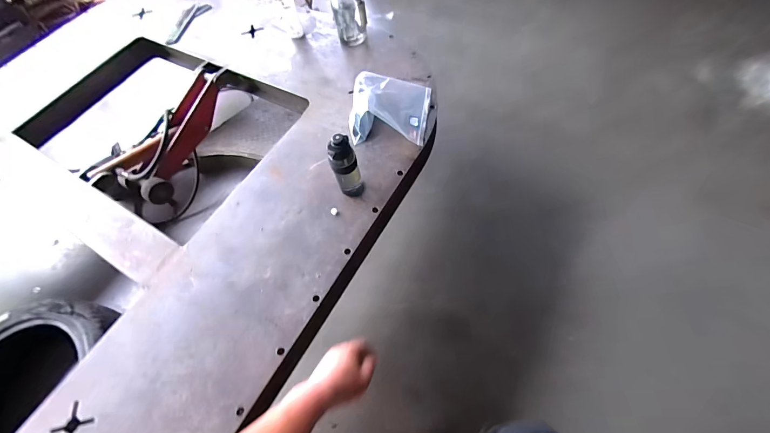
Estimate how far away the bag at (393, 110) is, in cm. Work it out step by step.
Endpoints: (349, 115), (435, 115)
Physical span: about 30.9 cm
Span in pixels = 435 - 349 = 86 px
Focal length: about 330 px
Depth = focal length * physical span / span in pixels = 330 * 30.9 / 86 = 118.6 cm
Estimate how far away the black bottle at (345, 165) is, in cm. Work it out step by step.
Endpoints: (335, 133), (352, 197)
Physical span: about 19.6 cm
Span in pixels = sqrt((352 - 335)^2 + (197 - 133)^2) = 66 px
Depth = focal length * physical span / span in pixels = 330 * 19.6 / 66 = 98.0 cm
